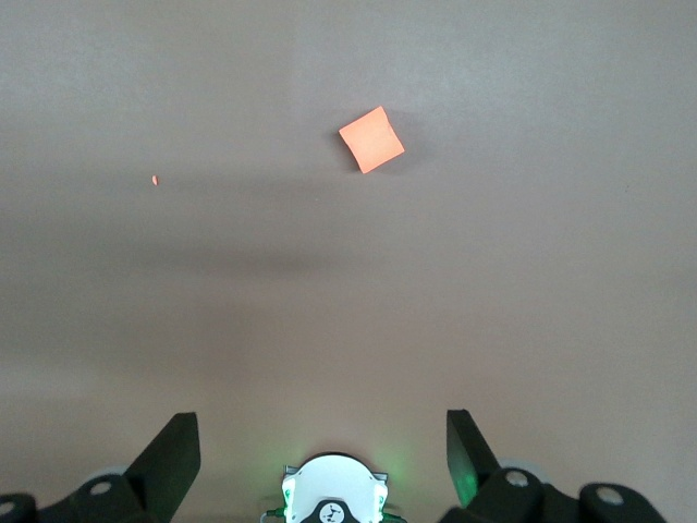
### what's the real distance the tiny orange crumb at (154, 180) to the orange block at (371, 140)
Answer in inches. Round it. Just the number.
12

### Please check if the orange block at (371, 140)'s width goes beyond 5 inches.
No

### camera to the orange block at (371, 140) distance pls
Answer in inches. Round it. Just the number.
22

### What's the camera's distance to the tiny orange crumb at (154, 180) (inches)? Round it. Just the number.
24

